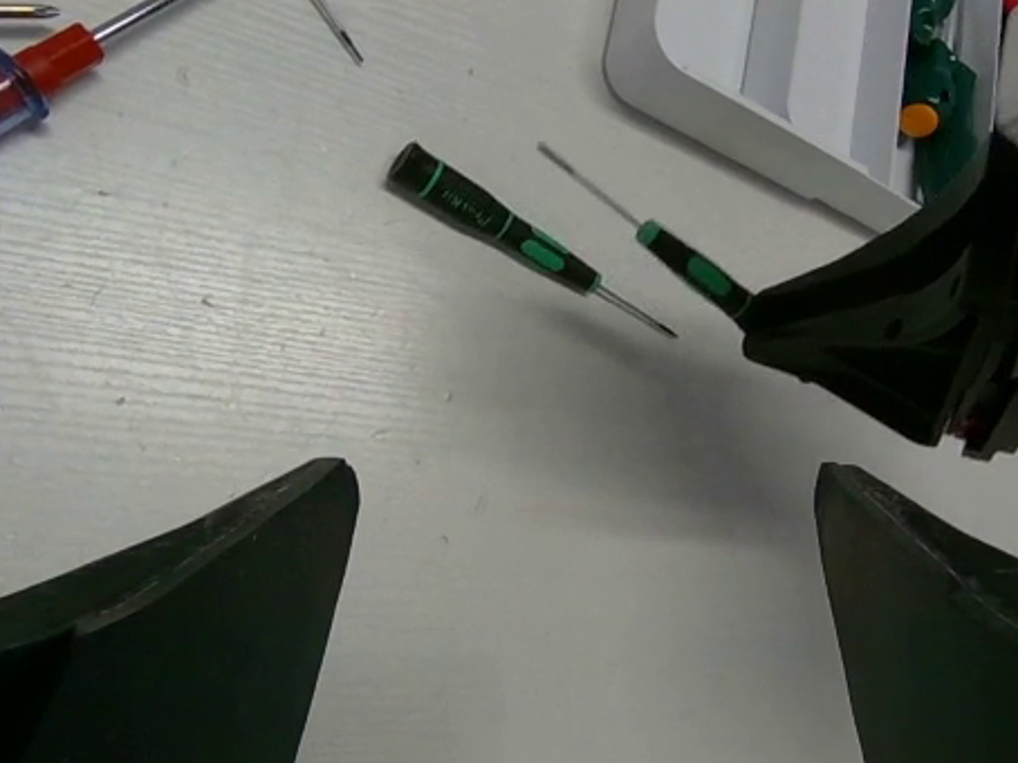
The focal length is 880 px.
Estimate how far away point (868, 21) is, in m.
0.51
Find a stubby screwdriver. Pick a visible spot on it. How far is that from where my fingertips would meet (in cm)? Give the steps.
Where the fingertips would meet: at (581, 482), depth ≈ 14.9 cm
Stubby screwdriver: at (447, 194), depth ≈ 35.1 cm
Ahead = object depth - fingertip depth = 35.1 - 14.9 = 20.2 cm
Right of the fingertips ≈ -6.1 cm
Down from the fingertips ≈ -9.2 cm
Total distance = √(ahead² + right² + down²) = √(20.2² + (-6.1)² + (-9.2)²) = 23.0 cm
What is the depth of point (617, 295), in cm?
39.7
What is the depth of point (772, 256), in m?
0.45
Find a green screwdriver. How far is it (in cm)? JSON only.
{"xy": [687, 263], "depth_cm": 32.5}
